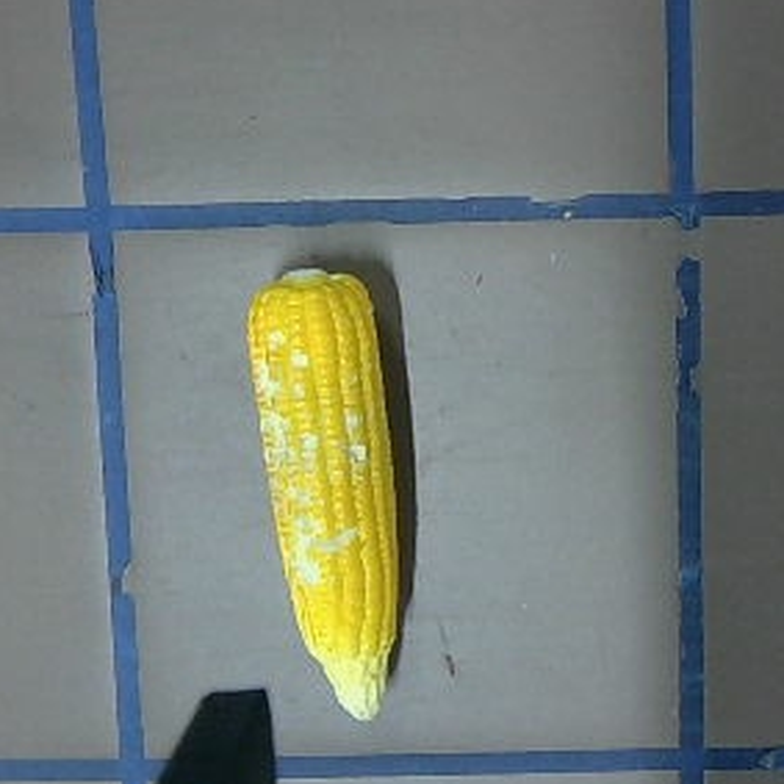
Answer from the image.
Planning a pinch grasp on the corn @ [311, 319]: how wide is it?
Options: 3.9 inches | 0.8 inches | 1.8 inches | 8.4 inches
1.8 inches

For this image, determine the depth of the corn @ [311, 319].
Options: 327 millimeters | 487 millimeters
487 millimeters

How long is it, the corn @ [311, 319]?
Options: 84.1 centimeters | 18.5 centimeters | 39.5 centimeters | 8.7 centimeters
18.5 centimeters

